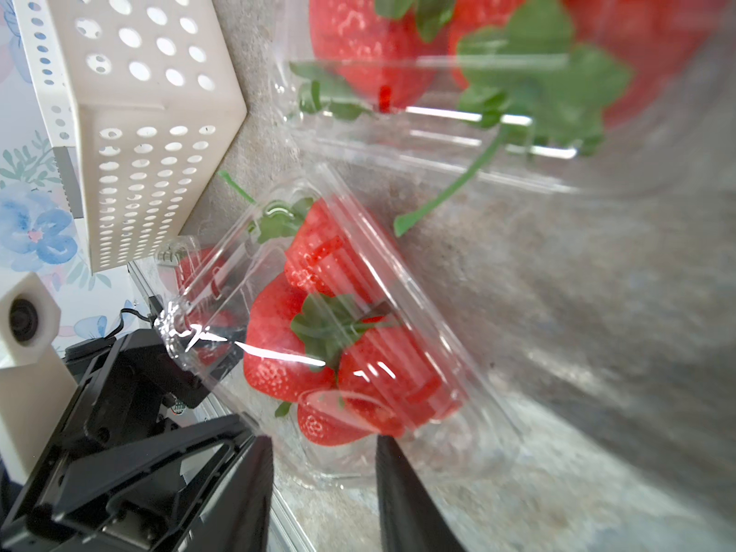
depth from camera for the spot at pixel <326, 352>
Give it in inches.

4.1 inches

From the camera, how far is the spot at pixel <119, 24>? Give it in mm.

127 millimetres

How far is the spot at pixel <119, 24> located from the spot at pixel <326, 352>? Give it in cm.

16.5 centimetres

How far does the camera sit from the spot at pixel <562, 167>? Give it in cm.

8.5 centimetres

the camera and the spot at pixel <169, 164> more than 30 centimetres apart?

No

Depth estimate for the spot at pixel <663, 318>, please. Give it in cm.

8.0 centimetres

